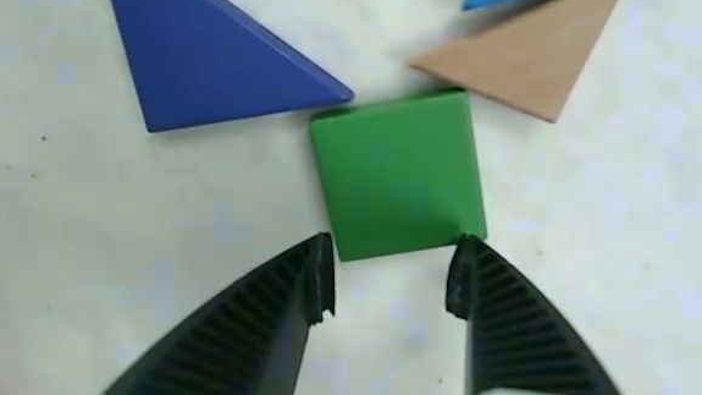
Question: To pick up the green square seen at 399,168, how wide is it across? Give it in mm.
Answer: About 35 millimeters, judging by the image.

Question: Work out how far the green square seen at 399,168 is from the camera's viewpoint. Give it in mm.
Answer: I'd estimate 122 millimeters.

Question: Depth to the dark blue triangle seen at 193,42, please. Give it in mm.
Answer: It's roughly 117 millimeters from the lens.

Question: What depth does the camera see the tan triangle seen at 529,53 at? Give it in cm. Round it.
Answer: The camera is 11 centimeters from the tan triangle seen at 529,53.

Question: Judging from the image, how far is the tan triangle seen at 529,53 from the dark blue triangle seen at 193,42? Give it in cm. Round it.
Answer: It comes to 7 centimeters.

